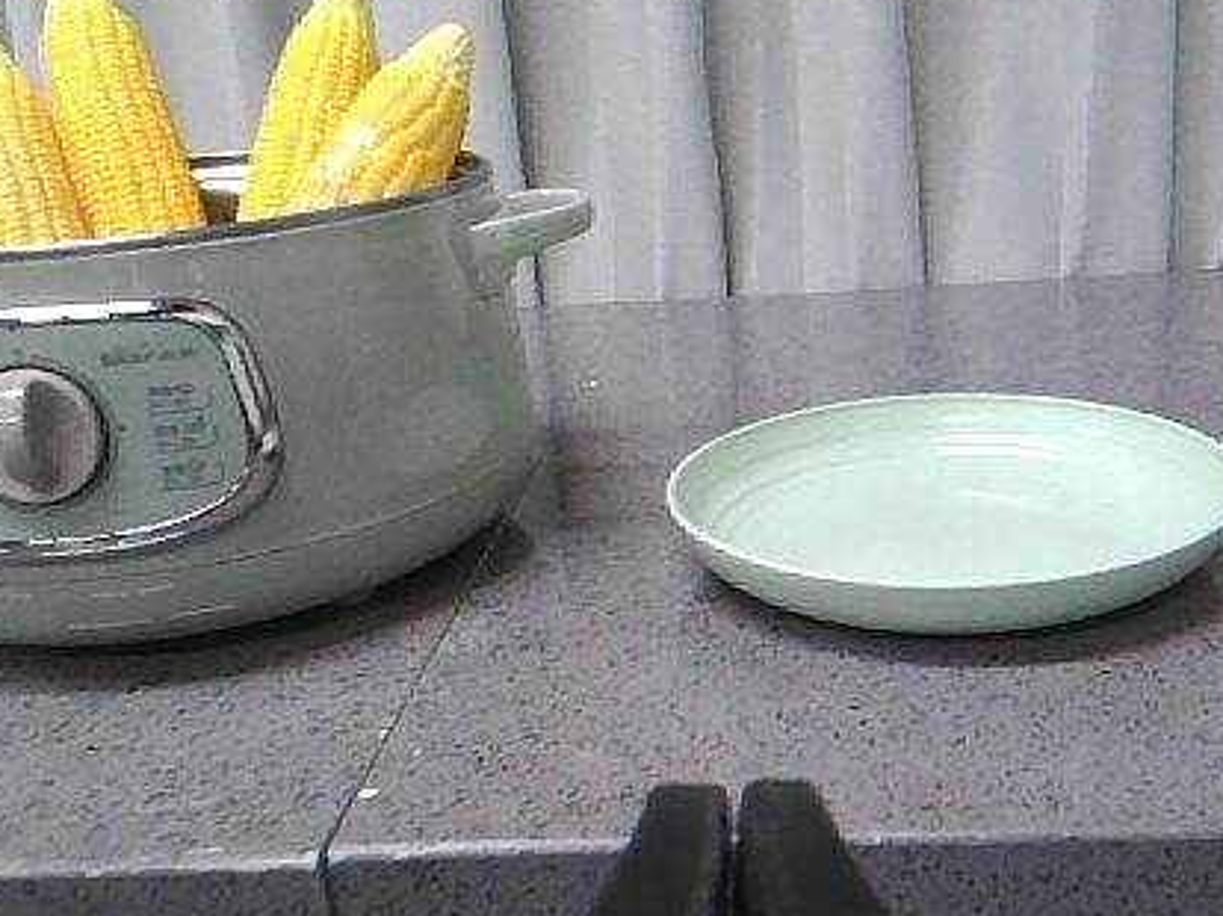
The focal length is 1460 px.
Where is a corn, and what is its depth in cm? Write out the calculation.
Location: (122, 140)
Opposite edges: (54, 112), (158, 77)
Span in pixels = sqrt((158 - 54)^2 + (112 - 77)^2) = 110 px
Real span: about 4.1 cm
Depth = focal length * real span / span in pixels = 1460 * 4.1 / 110 = 54.4 cm
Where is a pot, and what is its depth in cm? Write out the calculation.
Location: (225, 424)
Opposite edges: (185, 231), (233, 624)
Span in pixels = sqrt((233 - 185)^2 + (624 - 231)^2) = 396 px
Real span: about 12.1 cm
Depth = focal length * real span / span in pixels = 1460 * 12.1 / 396 = 44.6 cm
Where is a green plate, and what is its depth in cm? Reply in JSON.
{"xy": [934, 512], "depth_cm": 52.9}
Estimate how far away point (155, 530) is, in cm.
43.0
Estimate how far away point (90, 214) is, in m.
0.56
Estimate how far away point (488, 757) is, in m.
0.40
